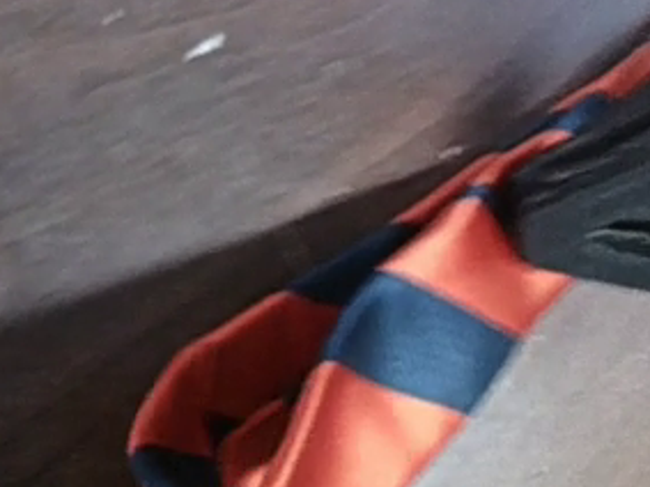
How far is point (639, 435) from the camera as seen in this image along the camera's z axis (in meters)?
0.20

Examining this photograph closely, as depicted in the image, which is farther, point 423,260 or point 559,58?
point 559,58

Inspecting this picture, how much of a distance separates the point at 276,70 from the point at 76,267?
2.07 inches

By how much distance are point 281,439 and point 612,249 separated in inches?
3.12

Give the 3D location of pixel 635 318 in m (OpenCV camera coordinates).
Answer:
(0.086, 0.022, 0.205)

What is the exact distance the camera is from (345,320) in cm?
12.5

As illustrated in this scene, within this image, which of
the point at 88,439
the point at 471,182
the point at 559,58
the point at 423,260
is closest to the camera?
the point at 88,439

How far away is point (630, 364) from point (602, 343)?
0.60 inches

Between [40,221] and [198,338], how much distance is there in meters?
0.03

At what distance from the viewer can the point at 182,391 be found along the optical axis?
0.389ft

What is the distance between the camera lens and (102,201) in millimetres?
120

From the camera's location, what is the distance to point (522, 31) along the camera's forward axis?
0.18 metres

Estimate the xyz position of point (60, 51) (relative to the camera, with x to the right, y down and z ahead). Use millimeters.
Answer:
(-43, -31, 117)

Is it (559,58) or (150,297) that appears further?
(559,58)

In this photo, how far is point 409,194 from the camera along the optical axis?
0.16 metres

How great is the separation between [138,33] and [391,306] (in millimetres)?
63

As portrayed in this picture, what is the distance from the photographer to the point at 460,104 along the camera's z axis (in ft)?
0.55

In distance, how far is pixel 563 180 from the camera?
15.1 centimetres

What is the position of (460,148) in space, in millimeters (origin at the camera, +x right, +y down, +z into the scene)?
(30, -20, 167)

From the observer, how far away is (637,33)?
0.709ft

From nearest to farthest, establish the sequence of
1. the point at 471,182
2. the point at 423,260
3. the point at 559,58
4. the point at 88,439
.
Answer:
1. the point at 88,439
2. the point at 423,260
3. the point at 471,182
4. the point at 559,58

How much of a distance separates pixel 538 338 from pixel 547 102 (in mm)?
58
